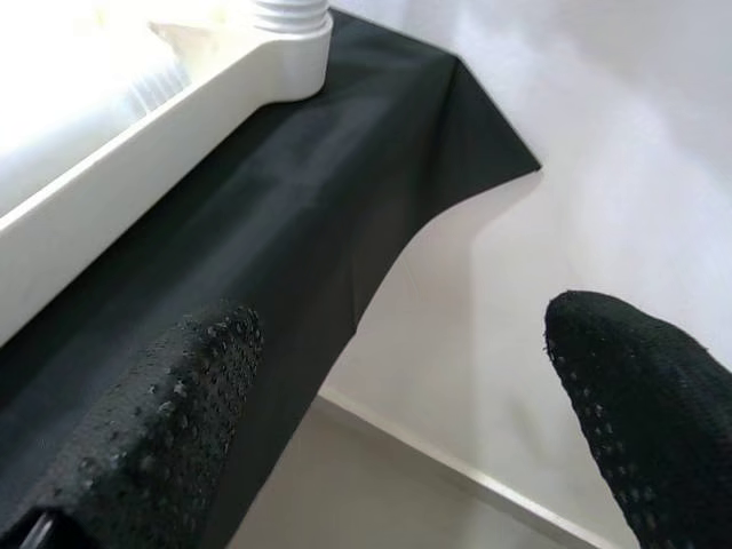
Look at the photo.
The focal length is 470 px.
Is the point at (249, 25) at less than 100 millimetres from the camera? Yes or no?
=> no
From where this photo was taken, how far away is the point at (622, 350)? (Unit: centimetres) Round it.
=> The depth is 8 centimetres.
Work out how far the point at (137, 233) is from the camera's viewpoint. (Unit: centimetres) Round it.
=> Roughly 19 centimetres.
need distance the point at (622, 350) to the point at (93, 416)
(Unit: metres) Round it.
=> My estimate is 0.08 metres.
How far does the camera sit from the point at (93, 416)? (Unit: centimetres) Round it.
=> Roughly 6 centimetres.
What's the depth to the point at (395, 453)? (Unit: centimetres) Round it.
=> Close to 83 centimetres.
